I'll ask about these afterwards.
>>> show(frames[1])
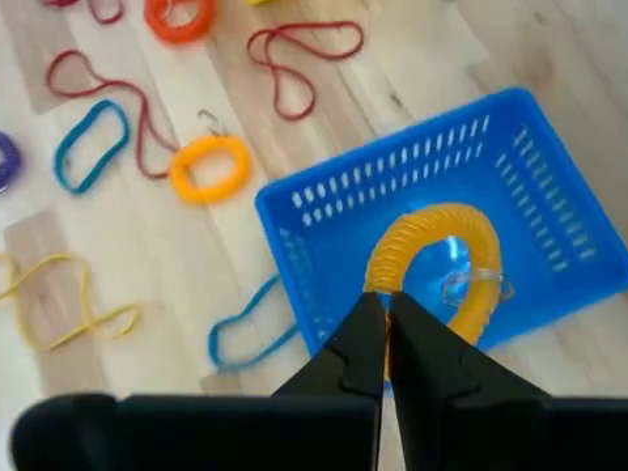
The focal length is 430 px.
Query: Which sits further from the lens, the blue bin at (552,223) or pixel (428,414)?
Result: The blue bin at (552,223)
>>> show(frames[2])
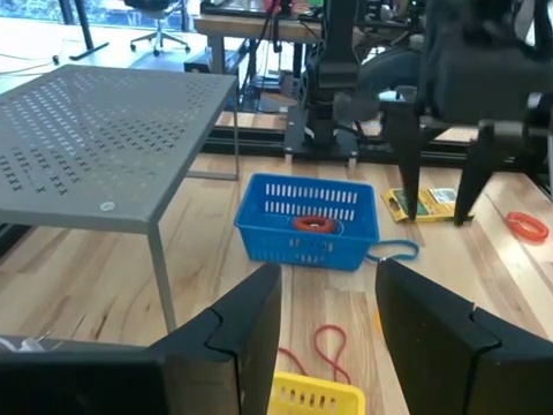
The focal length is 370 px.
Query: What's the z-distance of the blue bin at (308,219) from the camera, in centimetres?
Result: About 48.0cm
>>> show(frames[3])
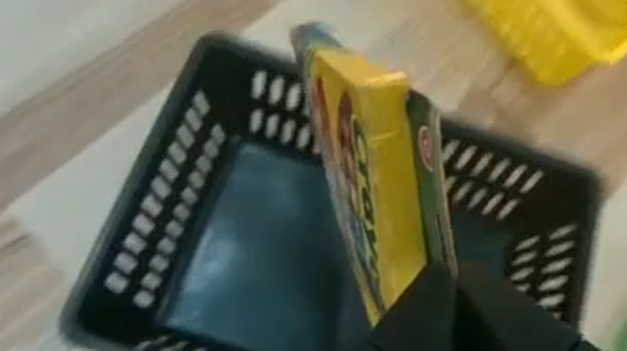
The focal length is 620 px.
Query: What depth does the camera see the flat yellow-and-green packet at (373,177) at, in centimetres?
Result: About 11.7cm
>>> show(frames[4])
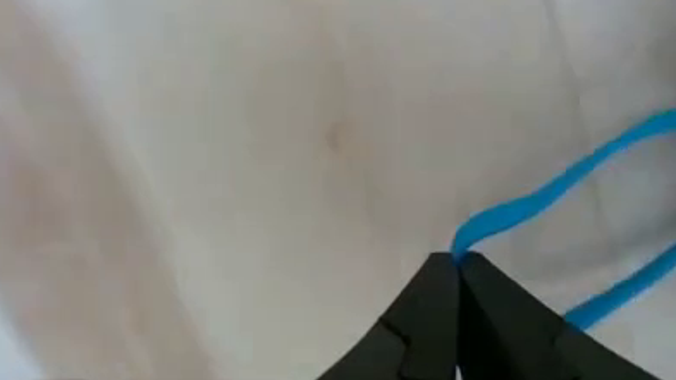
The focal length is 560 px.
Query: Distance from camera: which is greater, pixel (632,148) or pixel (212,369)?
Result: Pixel (212,369)
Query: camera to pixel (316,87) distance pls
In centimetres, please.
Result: About 11.4cm
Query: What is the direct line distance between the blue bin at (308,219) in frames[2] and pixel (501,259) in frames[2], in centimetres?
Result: About 24.5cm
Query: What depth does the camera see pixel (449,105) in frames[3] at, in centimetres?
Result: About 28.3cm
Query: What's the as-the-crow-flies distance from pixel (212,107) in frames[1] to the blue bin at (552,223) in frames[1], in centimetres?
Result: About 23.3cm
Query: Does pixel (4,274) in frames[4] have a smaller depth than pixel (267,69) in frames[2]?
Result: Yes
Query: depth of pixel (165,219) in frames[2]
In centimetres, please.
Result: About 49.3cm
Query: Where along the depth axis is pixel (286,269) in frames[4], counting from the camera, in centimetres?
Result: About 12.8cm
